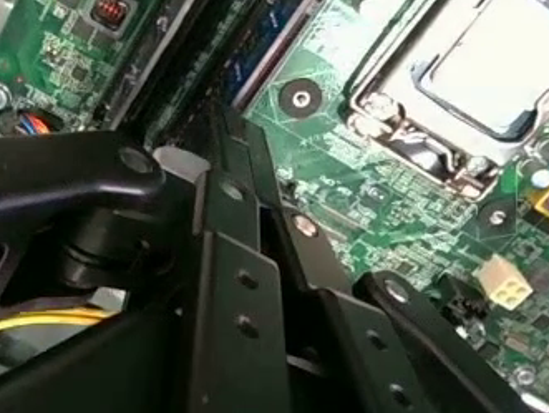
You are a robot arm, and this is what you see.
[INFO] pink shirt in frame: false
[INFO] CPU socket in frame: true
